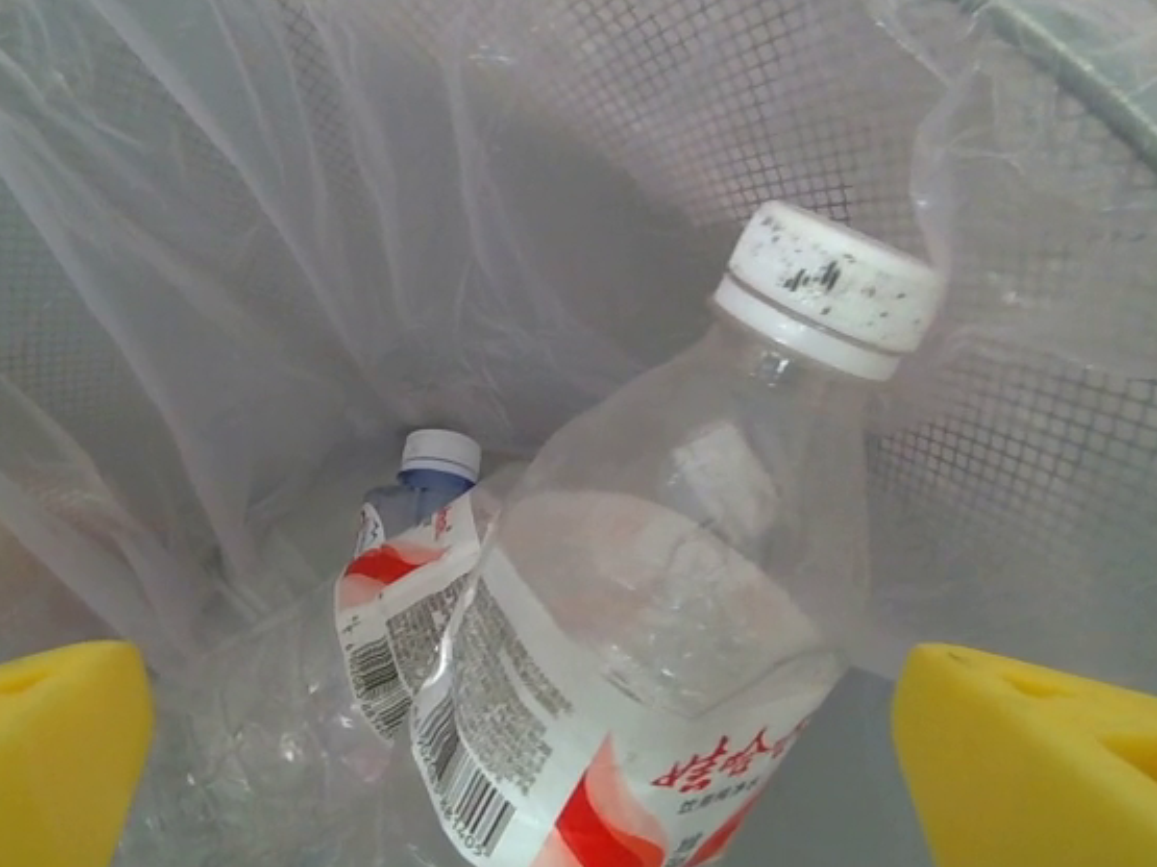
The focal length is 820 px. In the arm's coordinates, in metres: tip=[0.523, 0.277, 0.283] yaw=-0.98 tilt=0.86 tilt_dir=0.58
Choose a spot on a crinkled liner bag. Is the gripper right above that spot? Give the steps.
Crinkled liner bag: at (249, 178)
Going straight down, the gripper lands at: (518, 693)
Offset right in the image ~ -0.060 m
Offset up in the image ~ 0.109 m
Image right, in the arm's axes = (cos(yaw), sin(yaw)) = (cos(-0.98), sin(-0.98)) = (0.557, -0.830)
Image up, in the arm's axes = (-sin(yaw), cos(yaw)) = (0.830, 0.557)
Move = offset right * image right + offset up * image up = -0.060 * (0.557, -0.830) + 0.109 * (0.830, 0.557) = (0.057, 0.111) m
Target = tip + move = (0.523, 0.277) + (0.057, 0.111) = (0.580, 0.388) m
Distance to move = sqrt(0.057**2 + 0.111**2) = 0.125 m
Lined up (within 0.02 m)? 0.125 >= 0.02, so no
